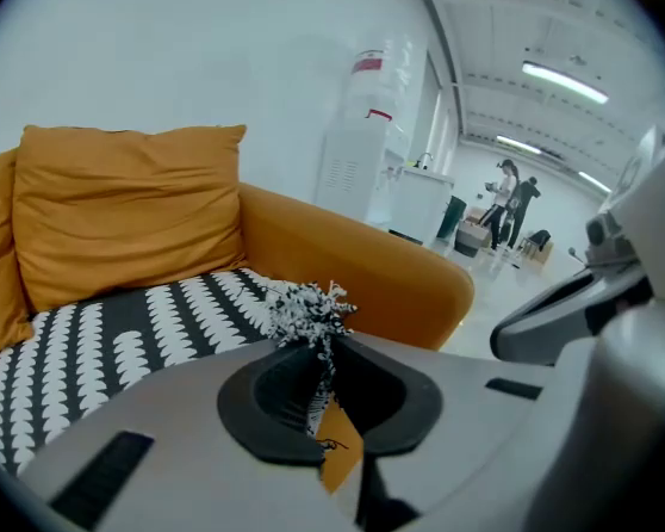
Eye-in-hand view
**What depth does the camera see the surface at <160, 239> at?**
around 0.236 meters

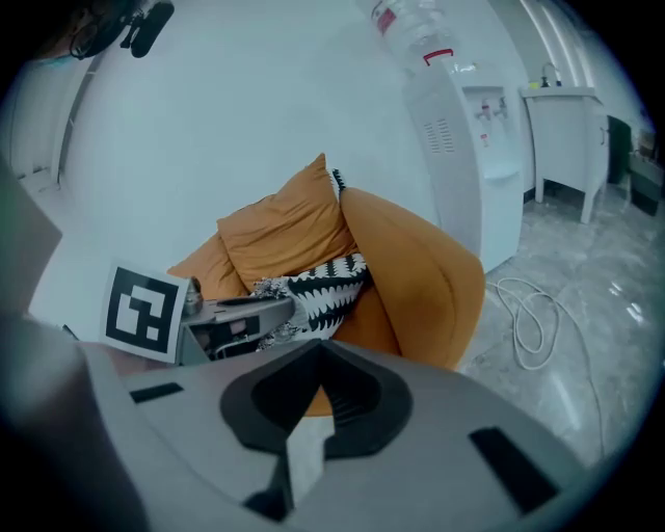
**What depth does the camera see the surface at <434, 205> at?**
around 0.655 meters

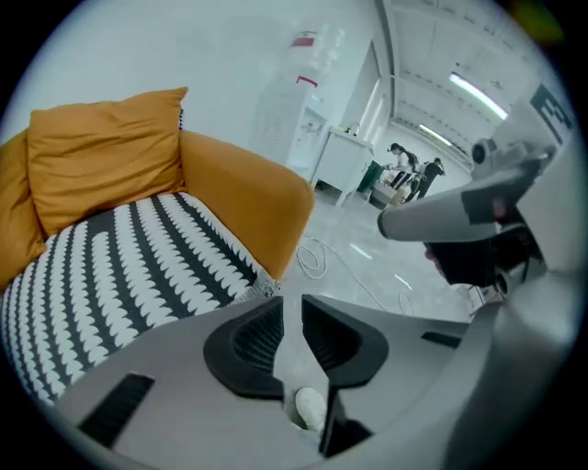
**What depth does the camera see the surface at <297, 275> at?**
around 0.699 meters

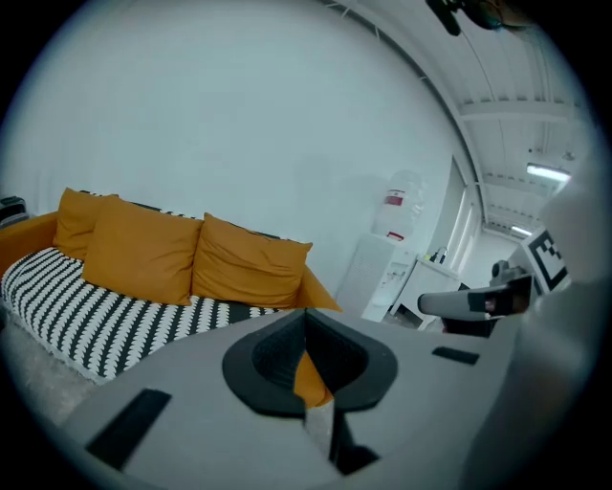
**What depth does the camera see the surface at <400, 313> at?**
around 1.606 meters

